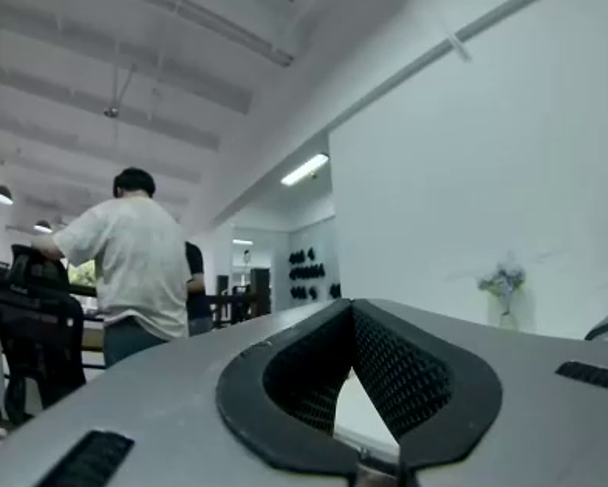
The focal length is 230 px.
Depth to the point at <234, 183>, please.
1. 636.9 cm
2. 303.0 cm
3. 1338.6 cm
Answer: 2
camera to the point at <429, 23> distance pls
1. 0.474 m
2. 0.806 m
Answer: 2
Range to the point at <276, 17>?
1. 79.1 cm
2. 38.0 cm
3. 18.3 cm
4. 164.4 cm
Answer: 4
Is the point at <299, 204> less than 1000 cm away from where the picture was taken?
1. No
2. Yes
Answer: 2
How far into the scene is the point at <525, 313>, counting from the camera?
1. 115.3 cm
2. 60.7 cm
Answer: 2
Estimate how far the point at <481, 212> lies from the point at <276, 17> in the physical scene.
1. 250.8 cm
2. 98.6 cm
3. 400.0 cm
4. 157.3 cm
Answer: 1
